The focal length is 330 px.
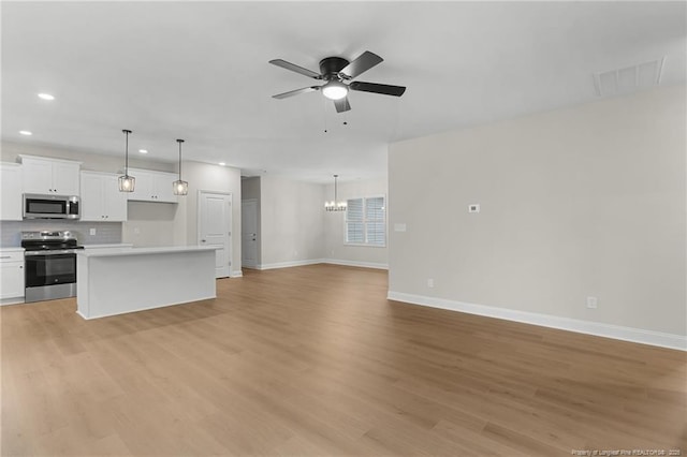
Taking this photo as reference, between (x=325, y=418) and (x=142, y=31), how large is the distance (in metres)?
3.10

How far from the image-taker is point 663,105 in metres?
3.47

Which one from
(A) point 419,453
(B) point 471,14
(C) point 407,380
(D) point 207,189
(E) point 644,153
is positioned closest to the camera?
(A) point 419,453

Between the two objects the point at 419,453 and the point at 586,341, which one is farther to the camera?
the point at 586,341

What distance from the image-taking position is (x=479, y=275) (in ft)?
15.5

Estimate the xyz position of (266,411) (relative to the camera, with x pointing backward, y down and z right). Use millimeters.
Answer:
(-2256, 1258, -528)

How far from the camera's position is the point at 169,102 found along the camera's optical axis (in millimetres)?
3877

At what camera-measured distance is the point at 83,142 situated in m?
5.59

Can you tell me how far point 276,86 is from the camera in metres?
3.46

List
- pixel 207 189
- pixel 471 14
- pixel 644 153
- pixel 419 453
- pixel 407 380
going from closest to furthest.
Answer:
1. pixel 419 453
2. pixel 471 14
3. pixel 407 380
4. pixel 644 153
5. pixel 207 189

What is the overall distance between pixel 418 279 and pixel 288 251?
5.94m

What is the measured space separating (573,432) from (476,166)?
11.6ft

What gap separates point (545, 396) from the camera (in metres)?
2.46

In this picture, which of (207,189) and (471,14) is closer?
(471,14)

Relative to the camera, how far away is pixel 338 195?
11.2 metres

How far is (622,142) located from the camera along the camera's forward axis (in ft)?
12.1

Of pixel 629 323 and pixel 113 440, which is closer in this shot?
pixel 113 440

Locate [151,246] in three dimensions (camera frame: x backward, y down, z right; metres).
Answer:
(-7.14, 0.39, -4.17)

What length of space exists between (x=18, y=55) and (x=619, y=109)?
597 cm

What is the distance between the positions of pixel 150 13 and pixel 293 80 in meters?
1.33

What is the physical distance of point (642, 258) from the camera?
357cm

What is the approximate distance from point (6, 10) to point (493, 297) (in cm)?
556

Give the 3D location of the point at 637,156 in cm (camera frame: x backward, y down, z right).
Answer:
(-361, -80, 323)
